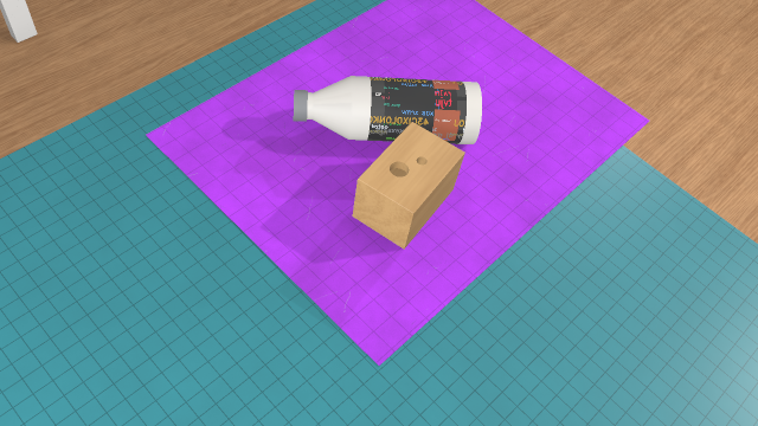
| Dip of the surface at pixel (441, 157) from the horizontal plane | 0 deg |
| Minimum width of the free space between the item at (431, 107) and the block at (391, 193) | 7 millimeters |
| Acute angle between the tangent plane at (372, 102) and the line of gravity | 58 deg |
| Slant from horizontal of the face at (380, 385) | 0 deg |
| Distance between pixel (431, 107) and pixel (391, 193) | 113 millimeters |
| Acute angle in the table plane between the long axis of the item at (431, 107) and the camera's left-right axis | 2 deg |
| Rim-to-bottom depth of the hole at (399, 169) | 9 millimeters |
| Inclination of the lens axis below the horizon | 54 deg |
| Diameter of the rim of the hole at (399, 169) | 17 millimeters |
